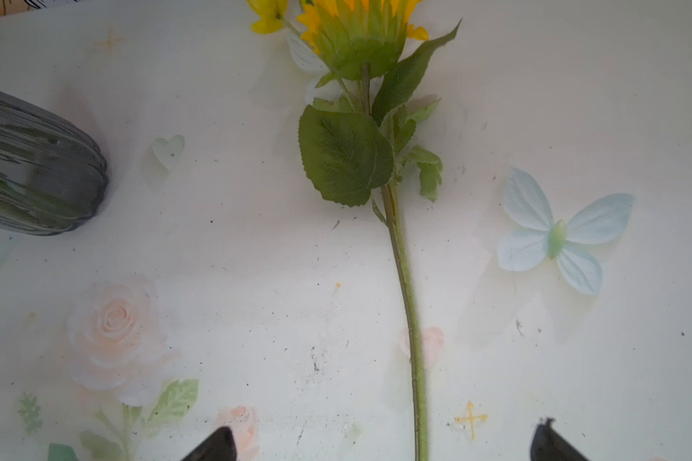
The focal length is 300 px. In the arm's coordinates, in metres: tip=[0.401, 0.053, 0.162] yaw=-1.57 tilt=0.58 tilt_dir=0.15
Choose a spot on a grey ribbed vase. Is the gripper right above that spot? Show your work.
Grey ribbed vase: pixel (31, 164)
Spot straight below the gripper: (401, 354)
Error right in the picture ≈ -0.292 m
Error up in the picture ≈ 0.141 m
Picture right, in the arm's axes = (cos(yaw), sin(yaw)) = (cos(-1.57), sin(-1.57)) = (0.001, -1.000)
Picture up, in the arm's axes = (-sin(yaw), cos(yaw)) = (1.000, 0.001)
Move = error right × picture right + error up × picture up = -0.292 × (0.001, -1.000) + 0.141 × (1.000, 0.001) = (0.141, 0.292) m
Goal = tip + move = (0.401, 0.053) + (0.141, 0.292) = (0.542, 0.345) m
Length of the move = √(0.141² + 0.292²) = 0.324 m
Lined up (within 0.02 m)? 0.324 ≥ 0.02, so no
